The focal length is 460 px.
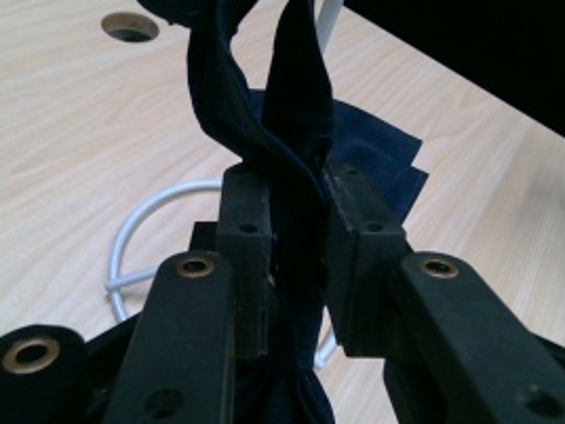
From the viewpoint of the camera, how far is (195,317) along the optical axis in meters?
0.064

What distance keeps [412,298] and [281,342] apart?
38 millimetres

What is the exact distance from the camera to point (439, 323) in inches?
2.53

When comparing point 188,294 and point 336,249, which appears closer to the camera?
point 188,294

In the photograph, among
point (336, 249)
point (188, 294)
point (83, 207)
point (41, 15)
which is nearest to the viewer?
point (188, 294)

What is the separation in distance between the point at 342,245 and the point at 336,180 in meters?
0.020

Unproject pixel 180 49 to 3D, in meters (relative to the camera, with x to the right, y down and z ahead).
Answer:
(-0.088, -0.140, 0.387)

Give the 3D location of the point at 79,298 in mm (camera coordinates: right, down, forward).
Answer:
(-104, 44, 228)

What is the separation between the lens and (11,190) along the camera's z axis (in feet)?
0.838

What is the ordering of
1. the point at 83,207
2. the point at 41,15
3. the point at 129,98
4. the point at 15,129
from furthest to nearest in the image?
the point at 41,15 → the point at 129,98 → the point at 15,129 → the point at 83,207

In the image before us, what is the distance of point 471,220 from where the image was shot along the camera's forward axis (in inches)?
13.92

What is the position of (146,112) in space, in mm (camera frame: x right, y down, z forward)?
(-99, -72, 326)

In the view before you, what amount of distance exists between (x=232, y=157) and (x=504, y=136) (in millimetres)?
279

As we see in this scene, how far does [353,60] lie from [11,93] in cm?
30.5

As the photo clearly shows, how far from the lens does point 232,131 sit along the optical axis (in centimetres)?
10.4

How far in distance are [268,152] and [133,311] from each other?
0.162m

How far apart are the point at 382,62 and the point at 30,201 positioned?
14.05 inches

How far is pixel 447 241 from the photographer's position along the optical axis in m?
0.331

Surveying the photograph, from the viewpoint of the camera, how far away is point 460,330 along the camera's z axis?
0.207 ft

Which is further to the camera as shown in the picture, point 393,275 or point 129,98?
point 129,98

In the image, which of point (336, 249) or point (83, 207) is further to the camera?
point (83, 207)

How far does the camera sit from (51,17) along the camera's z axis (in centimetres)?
36.5

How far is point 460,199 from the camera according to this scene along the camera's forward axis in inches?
14.38
